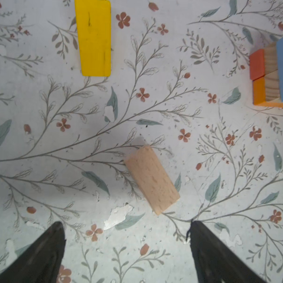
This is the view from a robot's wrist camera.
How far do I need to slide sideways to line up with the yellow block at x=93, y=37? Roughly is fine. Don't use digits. left by three centimetres
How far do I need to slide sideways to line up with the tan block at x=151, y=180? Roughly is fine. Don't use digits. right by two centimetres
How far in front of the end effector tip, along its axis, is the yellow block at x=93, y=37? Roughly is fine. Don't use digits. eleven centimetres
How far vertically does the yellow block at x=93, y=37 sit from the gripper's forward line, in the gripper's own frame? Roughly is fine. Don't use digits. up by ten centimetres
